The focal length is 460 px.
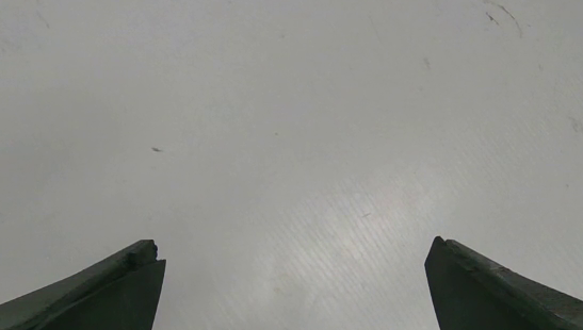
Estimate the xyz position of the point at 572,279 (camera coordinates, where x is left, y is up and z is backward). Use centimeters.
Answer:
(-21.9, -8.9, -34.5)

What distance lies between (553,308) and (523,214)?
301 millimetres

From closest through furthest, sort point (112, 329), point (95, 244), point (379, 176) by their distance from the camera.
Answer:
1. point (112, 329)
2. point (95, 244)
3. point (379, 176)

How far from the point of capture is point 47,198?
0.326 metres

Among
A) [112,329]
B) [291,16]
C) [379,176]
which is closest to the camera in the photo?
[112,329]

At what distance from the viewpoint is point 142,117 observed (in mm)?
349

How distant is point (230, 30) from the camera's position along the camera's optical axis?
0.376m

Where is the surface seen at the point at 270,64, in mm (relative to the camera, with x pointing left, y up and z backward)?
(17, 79, -371)

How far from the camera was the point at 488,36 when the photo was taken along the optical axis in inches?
15.69

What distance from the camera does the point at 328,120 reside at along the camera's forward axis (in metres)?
0.362

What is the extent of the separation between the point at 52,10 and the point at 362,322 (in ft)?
1.087

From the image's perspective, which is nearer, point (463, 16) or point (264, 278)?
point (264, 278)

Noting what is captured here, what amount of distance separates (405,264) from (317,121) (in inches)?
5.00

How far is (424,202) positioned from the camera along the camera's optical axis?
0.351 meters

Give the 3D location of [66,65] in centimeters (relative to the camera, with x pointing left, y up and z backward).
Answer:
(16.8, 7.4, -35.4)

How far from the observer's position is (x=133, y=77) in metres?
0.357

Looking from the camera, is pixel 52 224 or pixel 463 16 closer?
pixel 52 224

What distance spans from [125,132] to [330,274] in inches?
7.17

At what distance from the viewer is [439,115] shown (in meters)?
0.372

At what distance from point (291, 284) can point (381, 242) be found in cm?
7.3

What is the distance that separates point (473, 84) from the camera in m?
0.384

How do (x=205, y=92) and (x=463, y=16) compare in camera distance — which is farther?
(x=463, y=16)

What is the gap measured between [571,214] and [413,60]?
0.586 feet
